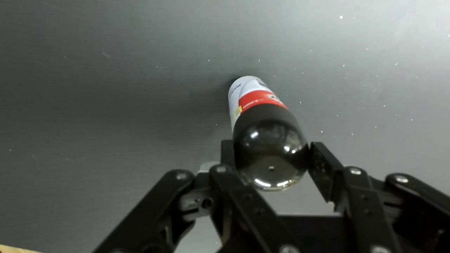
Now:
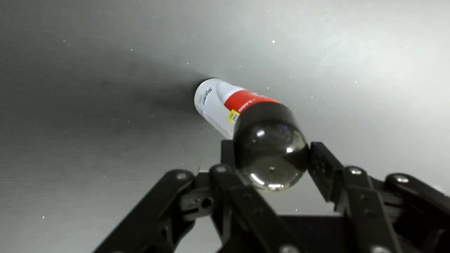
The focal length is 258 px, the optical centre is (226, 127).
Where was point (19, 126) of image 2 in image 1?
[135, 143]
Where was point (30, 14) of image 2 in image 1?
[130, 52]
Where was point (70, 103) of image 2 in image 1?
[168, 117]
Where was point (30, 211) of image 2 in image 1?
hidden
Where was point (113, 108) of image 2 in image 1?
[201, 115]
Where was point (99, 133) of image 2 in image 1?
[194, 139]
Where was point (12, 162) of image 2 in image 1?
[134, 173]
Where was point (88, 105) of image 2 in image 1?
[182, 116]
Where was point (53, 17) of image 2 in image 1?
[146, 49]
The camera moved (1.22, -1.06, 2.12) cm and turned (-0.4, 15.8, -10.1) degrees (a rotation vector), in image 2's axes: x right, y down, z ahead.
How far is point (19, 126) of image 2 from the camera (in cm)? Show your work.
Match in image 1: (135, 143)
Lens distortion: small
Corrected for the turn = (135, 143) rotated by (0.4, -15.8, 10.1) degrees = (43, 118)
Disparity in x = 43 - 19 = 24 px
Pixels from centre = 43 - 226 = -183 px
Depth = (focal length * move right - pixels from centre * move ahead) / disparity = (258 * 1.22 - (-183) * 2.12) / 24 = (314.76 - (-387.96)) / 24 = 702.72 / 24 = 29.3 cm
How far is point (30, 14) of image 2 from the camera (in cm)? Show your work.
Match in image 1: (130, 52)
Lens distortion: small
Corrected for the turn = (130, 52) rotated by (0.4, -15.8, 10.1) degrees = (56, 13)
Disparity in x = 56 - 30 = 26 px
Pixels from centre = 56 - 226 = -170 px
Depth = (focal length * move right - pixels from centre * move ahead) / disparity = (258 * 1.22 - (-170) * 2.12) / 26 = (314.76 - (-360.4)) / 26 = 675.16 / 26 = 26.0 cm
